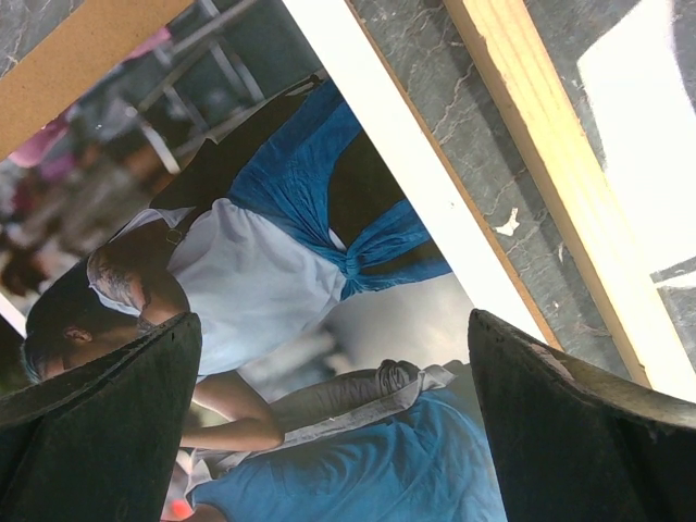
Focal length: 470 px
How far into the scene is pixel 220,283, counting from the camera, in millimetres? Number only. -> 178
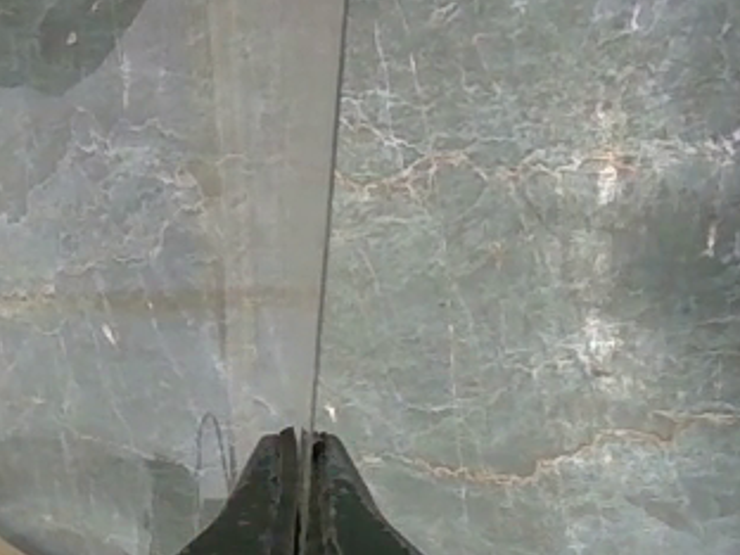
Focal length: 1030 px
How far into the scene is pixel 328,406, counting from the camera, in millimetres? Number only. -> 227
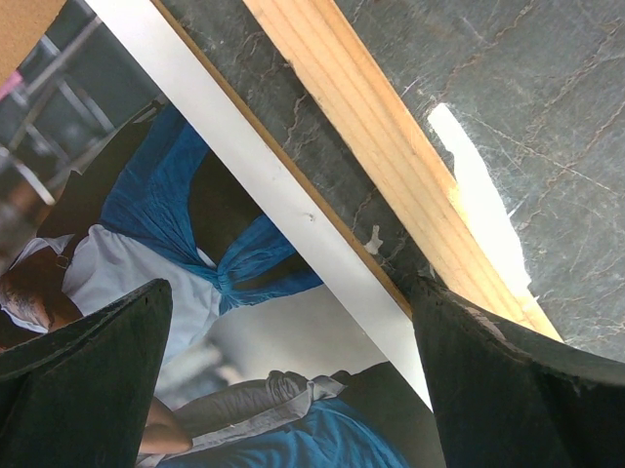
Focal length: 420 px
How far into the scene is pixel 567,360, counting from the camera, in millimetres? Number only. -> 79
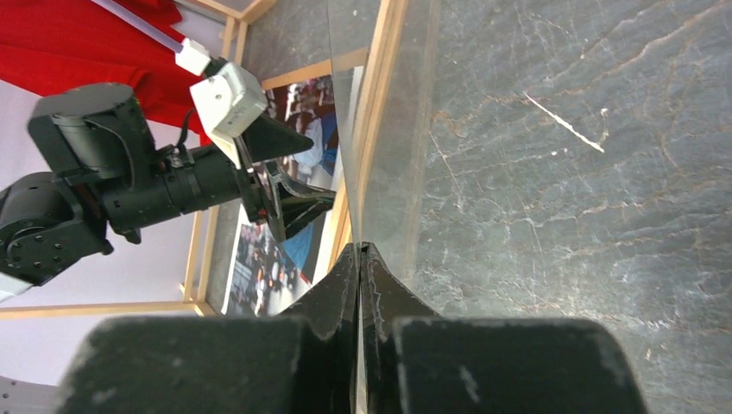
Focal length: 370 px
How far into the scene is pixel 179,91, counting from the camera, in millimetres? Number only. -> 556
